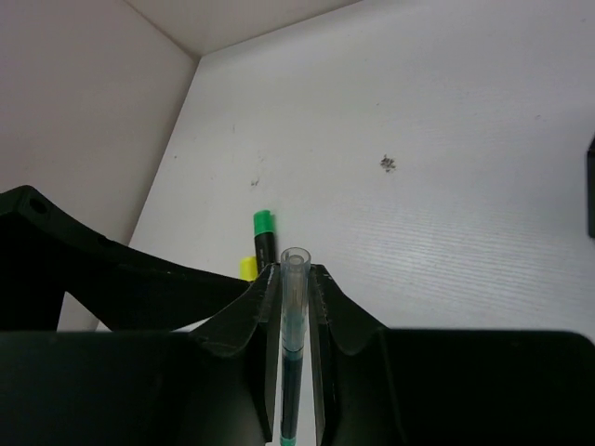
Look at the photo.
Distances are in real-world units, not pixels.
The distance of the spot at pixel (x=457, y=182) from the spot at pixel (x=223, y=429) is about 331mm.
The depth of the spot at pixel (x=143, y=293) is 177mm.
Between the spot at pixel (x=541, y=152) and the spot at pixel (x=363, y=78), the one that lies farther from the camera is the spot at pixel (x=363, y=78).
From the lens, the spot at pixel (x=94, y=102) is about 630mm away.
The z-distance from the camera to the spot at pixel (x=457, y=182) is 338mm.
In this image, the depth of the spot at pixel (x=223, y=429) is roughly 57mm.
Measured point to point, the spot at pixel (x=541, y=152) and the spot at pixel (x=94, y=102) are 660mm apart.
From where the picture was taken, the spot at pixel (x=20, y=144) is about 553mm away.
